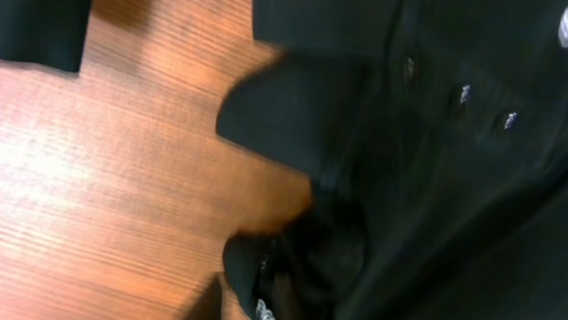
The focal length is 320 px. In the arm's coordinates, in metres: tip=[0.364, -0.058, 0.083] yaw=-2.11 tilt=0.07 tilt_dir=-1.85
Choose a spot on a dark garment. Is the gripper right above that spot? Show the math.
Dark garment: at (24, 29)
Where the gripper would land: (242, 162)
Error right in the image ≈ -0.070 m
Error up in the image ≈ 0.069 m
Image right, in the arm's axes = (cos(yaw), sin(yaw)) = (cos(-2.11), sin(-2.11)) = (-0.513, -0.858)
Image up, in the arm's axes = (-sin(yaw), cos(yaw)) = (0.858, -0.513)
Move = error right · image right + error up · image up = -0.070 · (-0.513, -0.858) + 0.069 · (0.858, -0.513) = (0.095, 0.025) m
Goal = tip + move = (0.364, -0.058) + (0.095, 0.025) = (0.459, -0.033) m
Distance to move = √(0.095² + 0.025²) = 0.098 m
Lined up (within 0.02 m)? 0.098 ≥ 0.02, so no
